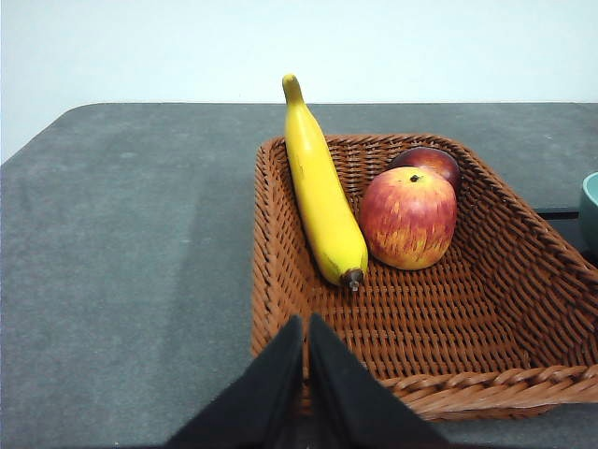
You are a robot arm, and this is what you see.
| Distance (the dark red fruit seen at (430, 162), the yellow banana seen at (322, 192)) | 96 millimetres |
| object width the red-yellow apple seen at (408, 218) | 68 millimetres |
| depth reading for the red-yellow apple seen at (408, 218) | 290 millimetres |
